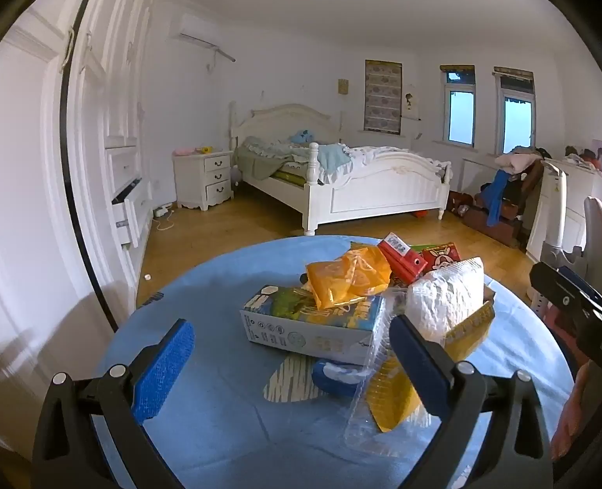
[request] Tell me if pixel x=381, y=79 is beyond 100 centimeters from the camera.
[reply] yes
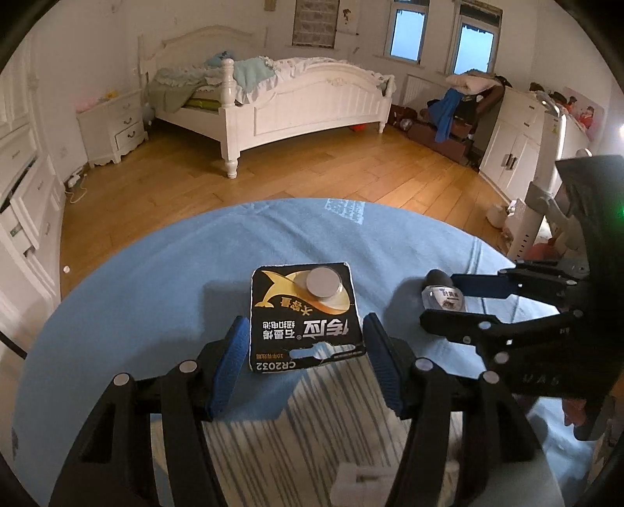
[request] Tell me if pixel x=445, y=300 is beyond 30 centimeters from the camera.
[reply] no
